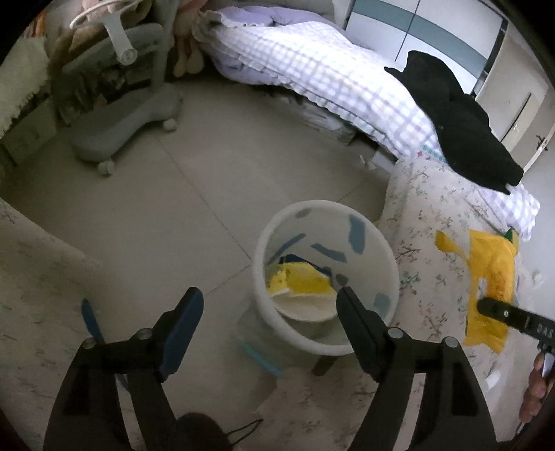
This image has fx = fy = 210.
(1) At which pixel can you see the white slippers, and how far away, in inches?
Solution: No white slippers in view, so I can't say.
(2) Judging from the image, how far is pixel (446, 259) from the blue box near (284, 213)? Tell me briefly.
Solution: I don't see any blue box in this image.
(3) Distance of pixel (293, 68) relative to the bed near (330, 76)? Tell me briefly.
Solution: Close to 6.1 in.
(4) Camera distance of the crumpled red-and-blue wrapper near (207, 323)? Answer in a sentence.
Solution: No crumpled red-and-blue wrapper in view, so I can't say.
